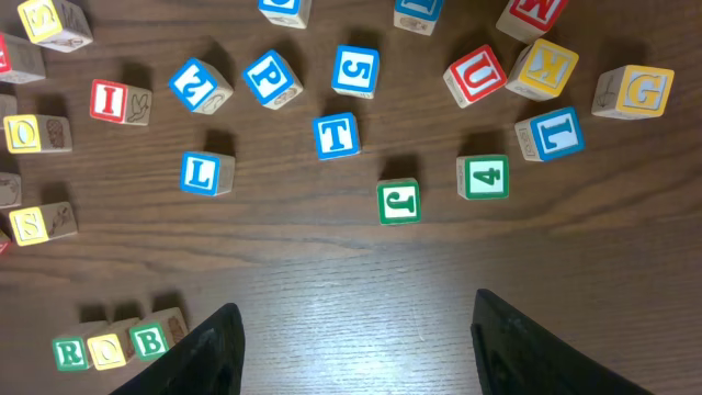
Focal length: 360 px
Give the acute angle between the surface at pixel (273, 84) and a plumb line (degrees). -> 90
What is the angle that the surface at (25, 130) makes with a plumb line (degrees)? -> 88
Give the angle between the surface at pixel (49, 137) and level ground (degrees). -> 89
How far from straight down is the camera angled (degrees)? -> 9
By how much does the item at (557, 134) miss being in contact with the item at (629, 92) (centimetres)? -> 2
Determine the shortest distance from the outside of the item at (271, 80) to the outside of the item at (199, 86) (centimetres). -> 2
